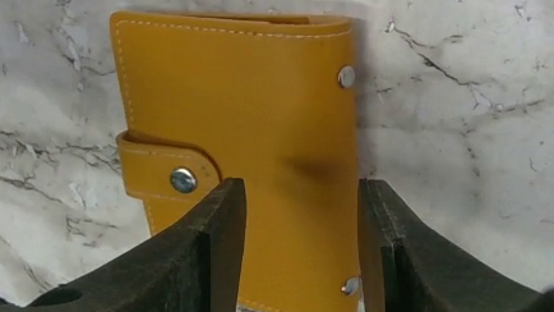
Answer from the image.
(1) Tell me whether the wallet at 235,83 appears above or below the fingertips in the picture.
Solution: above
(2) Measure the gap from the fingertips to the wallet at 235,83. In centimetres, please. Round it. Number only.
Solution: 4
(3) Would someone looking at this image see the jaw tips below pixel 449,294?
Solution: no
